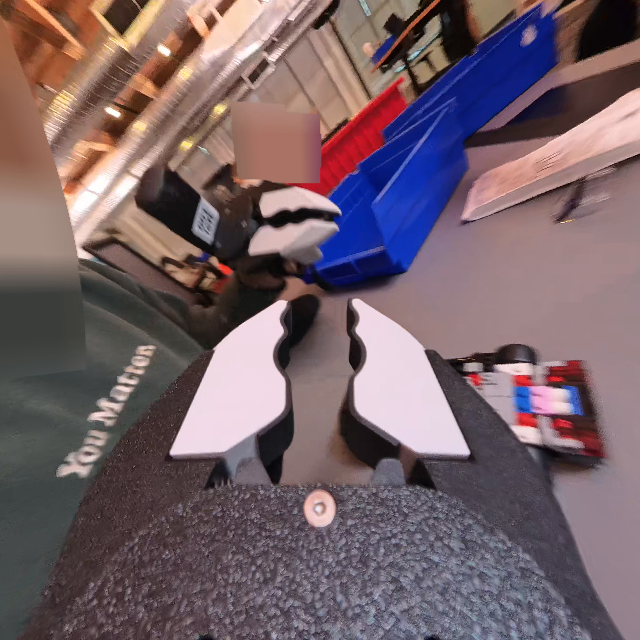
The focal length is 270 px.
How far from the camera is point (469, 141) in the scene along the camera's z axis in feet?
1.735

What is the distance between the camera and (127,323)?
0.311 meters

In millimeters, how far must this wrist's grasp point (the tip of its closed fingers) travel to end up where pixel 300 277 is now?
340

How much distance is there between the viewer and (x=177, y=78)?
404.6 cm

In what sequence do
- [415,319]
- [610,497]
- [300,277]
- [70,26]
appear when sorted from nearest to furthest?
[610,497] → [415,319] → [300,277] → [70,26]

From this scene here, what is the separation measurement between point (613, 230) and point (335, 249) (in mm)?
390

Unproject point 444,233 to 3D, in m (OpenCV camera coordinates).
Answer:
(0.167, -0.117, 0.362)

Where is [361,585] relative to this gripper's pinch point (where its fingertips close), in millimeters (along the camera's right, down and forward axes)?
(7, 48, -103)

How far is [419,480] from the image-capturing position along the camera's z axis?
0.063 m

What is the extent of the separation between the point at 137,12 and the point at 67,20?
0.874 meters

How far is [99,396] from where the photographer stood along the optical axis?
235mm

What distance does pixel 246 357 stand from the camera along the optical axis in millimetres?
91

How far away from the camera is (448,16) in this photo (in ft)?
8.456

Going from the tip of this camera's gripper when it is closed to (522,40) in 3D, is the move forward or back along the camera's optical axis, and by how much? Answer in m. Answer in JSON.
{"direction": "forward", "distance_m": 0.336}

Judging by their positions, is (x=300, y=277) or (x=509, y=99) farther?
(x=509, y=99)

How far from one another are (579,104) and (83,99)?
4.135 metres

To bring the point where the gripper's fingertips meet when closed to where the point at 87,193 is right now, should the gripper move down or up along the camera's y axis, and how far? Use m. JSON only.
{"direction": "up", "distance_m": 1.960}

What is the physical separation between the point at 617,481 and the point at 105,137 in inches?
230.68

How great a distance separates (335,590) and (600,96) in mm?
575

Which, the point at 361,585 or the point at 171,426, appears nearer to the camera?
the point at 361,585

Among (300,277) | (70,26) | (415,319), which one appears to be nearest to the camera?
(415,319)

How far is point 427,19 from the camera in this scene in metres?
2.413

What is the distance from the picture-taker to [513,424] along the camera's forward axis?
14.0cm

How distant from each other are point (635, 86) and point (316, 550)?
1.808 ft

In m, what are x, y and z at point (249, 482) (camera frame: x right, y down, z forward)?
(-0.015, 0.034, 0.057)

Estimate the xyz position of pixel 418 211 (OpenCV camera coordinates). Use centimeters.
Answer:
(13.3, -14.6, 36.1)

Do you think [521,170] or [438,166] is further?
[438,166]
